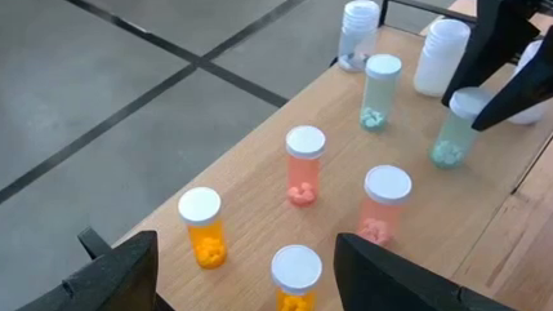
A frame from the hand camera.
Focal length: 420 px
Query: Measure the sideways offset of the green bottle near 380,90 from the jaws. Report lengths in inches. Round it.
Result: 5 inches right to line up with the green bottle near 380,90.
